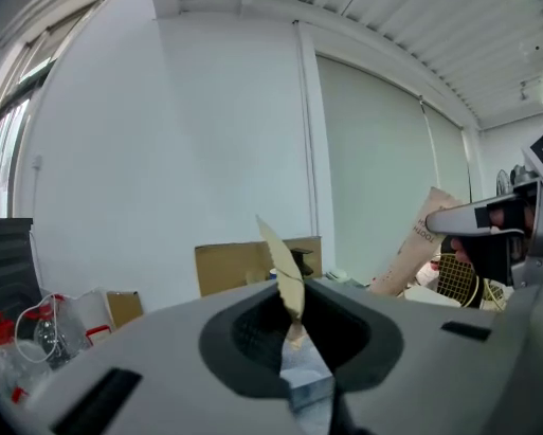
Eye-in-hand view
Who's farther from the camera here, point column 432, row 255 or point column 392, row 176?
Point column 392, row 176.
I want to know how far point column 361, row 76 is from the camera.
109.6 centimetres.
How far from point column 386, row 181 is point column 195, row 218?
143.9 centimetres.
What is the distance between the camera and point column 151, row 167?
68.3 centimetres.
Find the distance between point column 195, row 218 and the camera.
73.0 centimetres.
What's the range from the camera to point column 164, row 100?
66.8 centimetres.
